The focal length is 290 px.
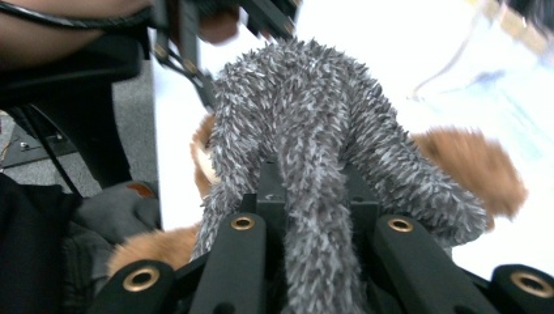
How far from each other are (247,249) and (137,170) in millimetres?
1195

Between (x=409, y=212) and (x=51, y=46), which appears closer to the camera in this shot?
(x=409, y=212)

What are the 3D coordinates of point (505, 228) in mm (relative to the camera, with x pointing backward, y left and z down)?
(-245, -198, 62)

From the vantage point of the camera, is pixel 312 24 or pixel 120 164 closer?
pixel 312 24

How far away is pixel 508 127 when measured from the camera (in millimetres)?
309

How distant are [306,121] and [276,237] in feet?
0.127

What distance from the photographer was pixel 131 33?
0.405 metres

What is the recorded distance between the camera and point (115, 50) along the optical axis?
37.3 centimetres

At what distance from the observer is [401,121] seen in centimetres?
32.3

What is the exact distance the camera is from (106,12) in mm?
317

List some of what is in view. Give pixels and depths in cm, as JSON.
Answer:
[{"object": "grey knit", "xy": [307, 110], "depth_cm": 9.6}]

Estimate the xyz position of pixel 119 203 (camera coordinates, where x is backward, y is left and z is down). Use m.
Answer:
(-0.360, 0.200, 0.059)

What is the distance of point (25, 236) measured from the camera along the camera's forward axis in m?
0.247

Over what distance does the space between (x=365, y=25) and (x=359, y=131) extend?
1.314 feet

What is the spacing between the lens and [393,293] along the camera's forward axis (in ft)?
0.200

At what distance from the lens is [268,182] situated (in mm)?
87

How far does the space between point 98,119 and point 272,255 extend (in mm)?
443

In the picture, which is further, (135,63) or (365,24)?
(365,24)
